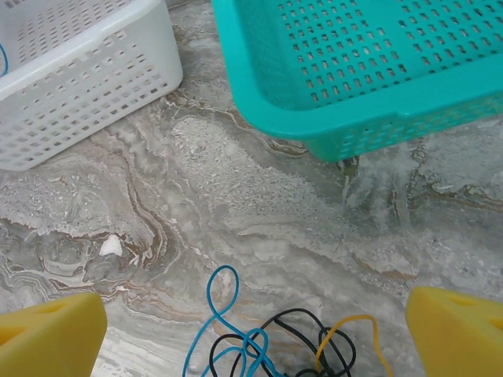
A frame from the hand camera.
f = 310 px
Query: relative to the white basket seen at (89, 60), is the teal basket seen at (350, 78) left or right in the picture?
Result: right
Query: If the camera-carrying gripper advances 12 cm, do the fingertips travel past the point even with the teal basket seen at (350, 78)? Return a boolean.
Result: False
